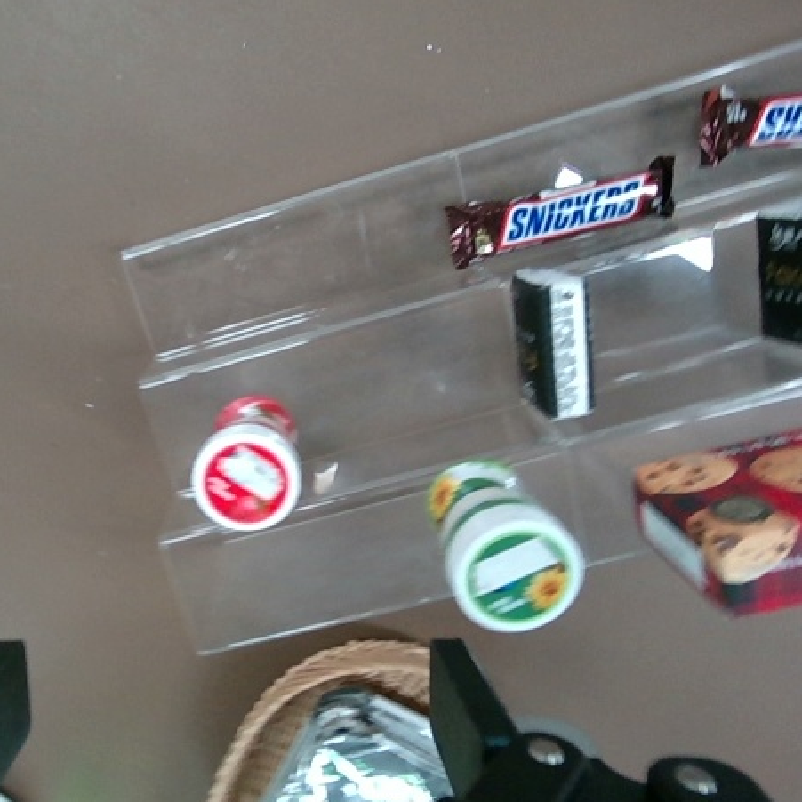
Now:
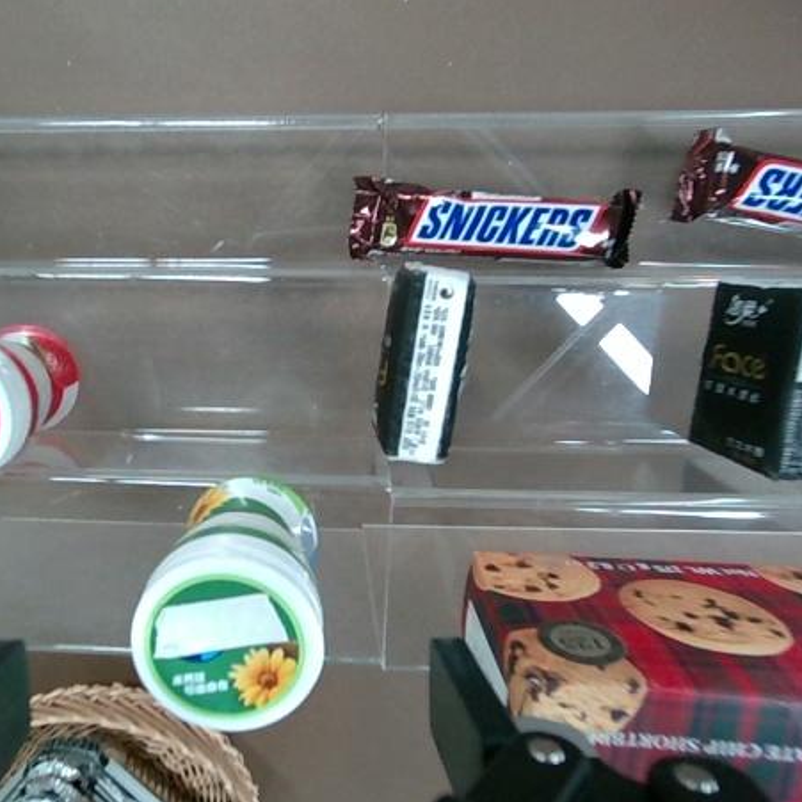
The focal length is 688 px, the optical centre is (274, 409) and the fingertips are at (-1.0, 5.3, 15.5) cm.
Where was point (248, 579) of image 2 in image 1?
[523, 531]
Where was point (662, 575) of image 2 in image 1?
[775, 447]
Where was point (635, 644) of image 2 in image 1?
[777, 501]
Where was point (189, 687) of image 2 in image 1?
[499, 609]
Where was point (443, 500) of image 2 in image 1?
[600, 438]
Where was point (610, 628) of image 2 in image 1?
[755, 496]
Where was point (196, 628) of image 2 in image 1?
[499, 571]
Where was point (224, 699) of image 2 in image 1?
[523, 610]
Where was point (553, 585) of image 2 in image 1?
[702, 477]
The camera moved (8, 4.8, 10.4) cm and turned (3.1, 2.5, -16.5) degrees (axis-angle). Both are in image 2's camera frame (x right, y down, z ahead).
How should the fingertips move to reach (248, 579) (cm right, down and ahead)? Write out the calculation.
Same point in image 1: (523, 531)
Lens distortion: small
With the camera's turn undone = (523, 531) rotated by (-3.1, -2.5, 16.5) degrees = (443, 629)
Disparity in x = 443 - 248 = 195 px
Pixels from centre = 443 - 274 = 169 px
Depth = (focal length * move right - pixels from centre * move ahead) / disparity = (688 * 8 - 169 * 10.4) / 195 = (5504 - 1757.6) / 195 = 3746.4 / 195 = 19.2 cm
Right of the camera = (x - centre x) * depth / focal length = (248 - 274) * 19.2 / 688 = -0.7 cm
Down from the camera = (y - centre y) * depth / focal length = (579 - 409) * 19.2 / 688 = 4.7 cm
Offset = (right, down, depth) - fingertips = (-0.7, 4.7, 19.2) - (-1.0, 5.3, 15.5) = (0.3, -0.6, 3.7) cm
If I closed now, would that point be between the fingertips? no
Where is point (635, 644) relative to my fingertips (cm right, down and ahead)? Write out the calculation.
Same point in image 1: (777, 501)
Lens distortion: too large to triangulate
Depth by eye: about 20.7 cm
Right of the camera: about 11.0 cm
Down from the camera: about 7.2 cm
Offset = (right, down, depth) - fingertips = (11.0, 7.2, 20.7) - (-1.0, 5.3, 15.5) = (12.0, 1.9, 5.2) cm
If I closed now, would that point be between the fingertips? no
